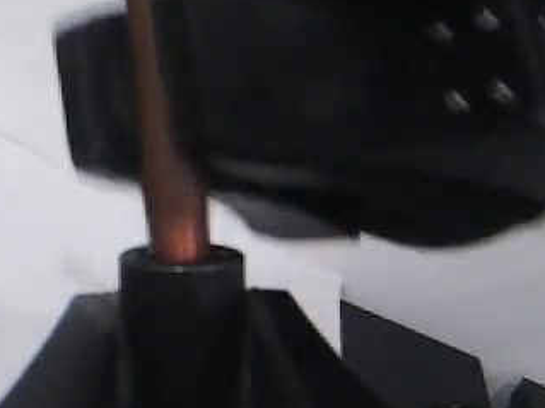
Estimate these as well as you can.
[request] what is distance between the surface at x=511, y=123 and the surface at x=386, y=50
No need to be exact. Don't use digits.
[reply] one inch
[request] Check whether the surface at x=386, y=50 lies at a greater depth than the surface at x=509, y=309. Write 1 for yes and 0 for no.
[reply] 0
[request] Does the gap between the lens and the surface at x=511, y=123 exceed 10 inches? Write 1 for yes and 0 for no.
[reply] 0
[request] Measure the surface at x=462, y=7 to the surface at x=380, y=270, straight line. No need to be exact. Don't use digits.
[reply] twenty-three inches
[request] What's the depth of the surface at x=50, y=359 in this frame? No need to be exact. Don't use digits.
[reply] four inches
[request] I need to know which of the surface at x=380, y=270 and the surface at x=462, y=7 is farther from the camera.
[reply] the surface at x=380, y=270
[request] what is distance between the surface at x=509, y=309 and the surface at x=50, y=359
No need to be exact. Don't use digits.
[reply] twenty-six inches
